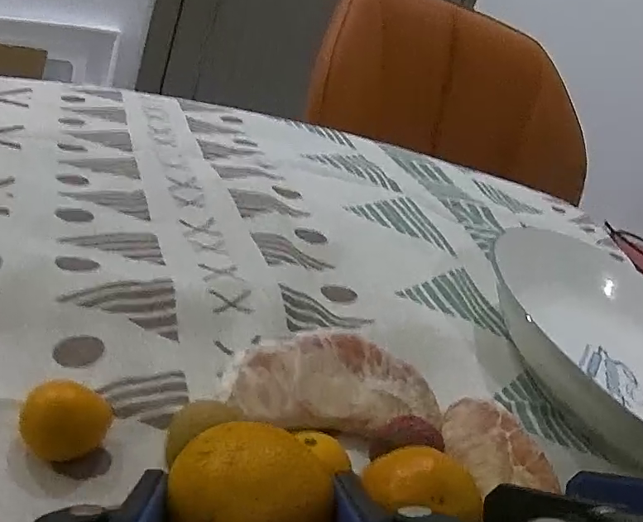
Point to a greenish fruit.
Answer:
(199, 421)

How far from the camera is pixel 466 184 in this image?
54.0 cm

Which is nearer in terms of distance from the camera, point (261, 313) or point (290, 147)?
point (261, 313)

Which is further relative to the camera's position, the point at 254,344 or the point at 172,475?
the point at 254,344

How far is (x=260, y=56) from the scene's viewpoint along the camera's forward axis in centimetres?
165.3

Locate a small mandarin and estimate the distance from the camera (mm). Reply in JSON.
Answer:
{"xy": [64, 421], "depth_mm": 158}

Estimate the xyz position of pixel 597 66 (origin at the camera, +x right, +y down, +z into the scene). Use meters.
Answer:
(0.633, -0.455, 1.262)

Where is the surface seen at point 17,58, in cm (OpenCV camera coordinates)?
(-77.3, -55.6, 141.5)

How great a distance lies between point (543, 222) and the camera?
53.0 centimetres

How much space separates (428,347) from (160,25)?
149.7 centimetres

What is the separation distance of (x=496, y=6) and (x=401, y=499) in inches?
68.81

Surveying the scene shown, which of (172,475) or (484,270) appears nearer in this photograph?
(172,475)

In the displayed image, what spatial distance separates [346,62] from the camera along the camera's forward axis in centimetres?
68.7

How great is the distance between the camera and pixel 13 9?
1.386 m

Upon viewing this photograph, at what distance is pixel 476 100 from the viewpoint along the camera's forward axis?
2.784 ft

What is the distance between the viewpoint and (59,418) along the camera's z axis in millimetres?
158

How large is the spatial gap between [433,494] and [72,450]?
10.4 centimetres

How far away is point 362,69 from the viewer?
0.708 meters

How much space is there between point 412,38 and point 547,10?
0.889 metres
